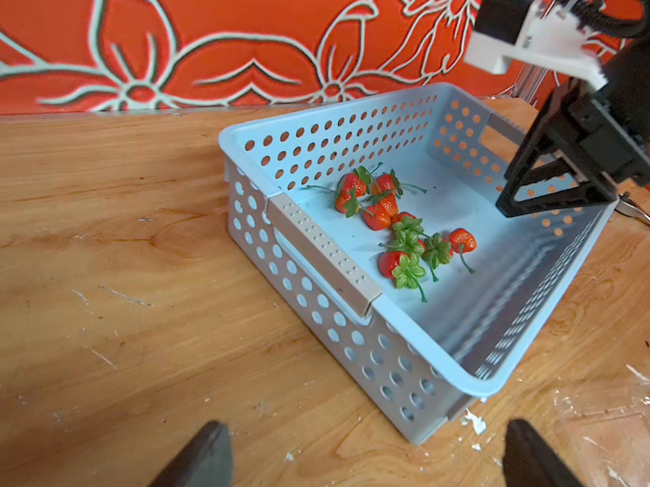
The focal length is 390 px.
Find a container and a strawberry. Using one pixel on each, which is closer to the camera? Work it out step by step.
Container: pixel (433, 355), depth ≈ 17.5 cm
Strawberry: pixel (463, 243), depth ≈ 35.5 cm
Compare the depths: 17.5 < 35.5
Closer: container
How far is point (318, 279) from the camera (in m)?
0.227
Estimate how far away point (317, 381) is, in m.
0.240
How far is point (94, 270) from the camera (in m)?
0.248
